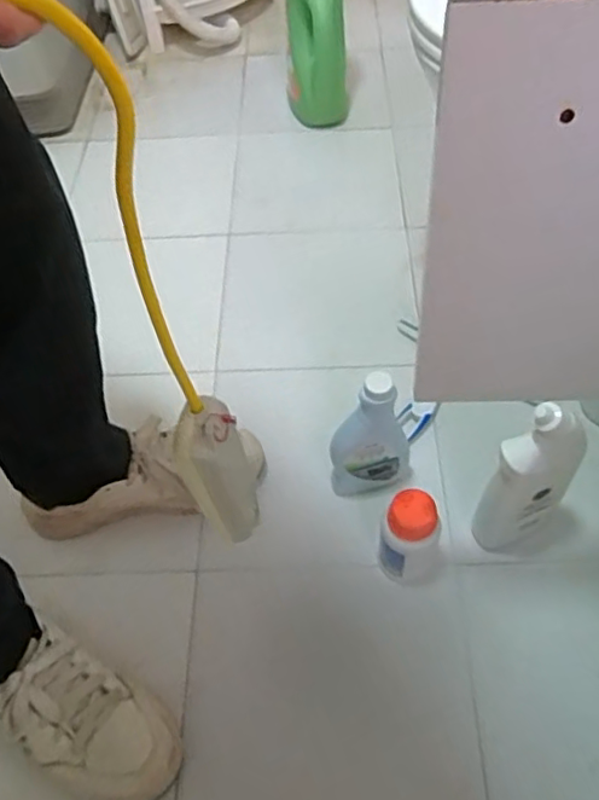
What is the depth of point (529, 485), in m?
0.68
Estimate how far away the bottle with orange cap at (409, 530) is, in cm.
75.0
